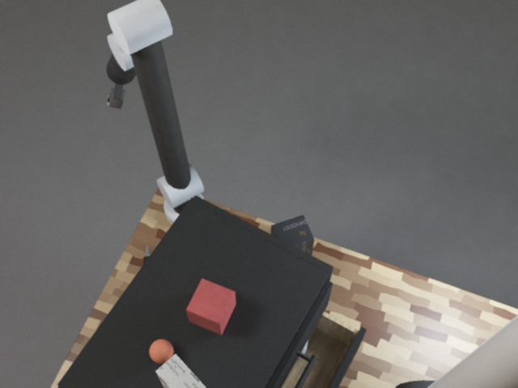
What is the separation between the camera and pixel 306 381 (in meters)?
1.385

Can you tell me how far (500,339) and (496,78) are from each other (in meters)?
2.093

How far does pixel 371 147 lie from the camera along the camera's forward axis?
258.6 centimetres

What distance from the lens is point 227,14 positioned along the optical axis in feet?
9.554

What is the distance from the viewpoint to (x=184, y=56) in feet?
9.194

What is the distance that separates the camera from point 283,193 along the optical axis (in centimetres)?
249.1

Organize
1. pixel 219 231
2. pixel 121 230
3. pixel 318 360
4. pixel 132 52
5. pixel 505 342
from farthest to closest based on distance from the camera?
pixel 121 230
pixel 318 360
pixel 219 231
pixel 132 52
pixel 505 342

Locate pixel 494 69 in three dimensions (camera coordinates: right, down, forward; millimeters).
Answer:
(935, -494, 2762)

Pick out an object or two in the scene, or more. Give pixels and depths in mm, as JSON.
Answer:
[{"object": "cube", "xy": [211, 306], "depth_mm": 1129}]

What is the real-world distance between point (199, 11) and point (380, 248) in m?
1.282

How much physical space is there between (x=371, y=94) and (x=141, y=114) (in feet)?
2.930

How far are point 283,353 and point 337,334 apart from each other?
0.274m

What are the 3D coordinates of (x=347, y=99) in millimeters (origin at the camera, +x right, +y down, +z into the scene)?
(344, -366, 2693)

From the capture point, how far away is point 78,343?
144.1 centimetres

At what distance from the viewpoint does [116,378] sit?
113.3 cm

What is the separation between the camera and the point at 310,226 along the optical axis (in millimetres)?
2426

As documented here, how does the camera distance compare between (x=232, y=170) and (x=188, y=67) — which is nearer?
(x=232, y=170)

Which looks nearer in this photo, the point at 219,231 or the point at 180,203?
the point at 219,231
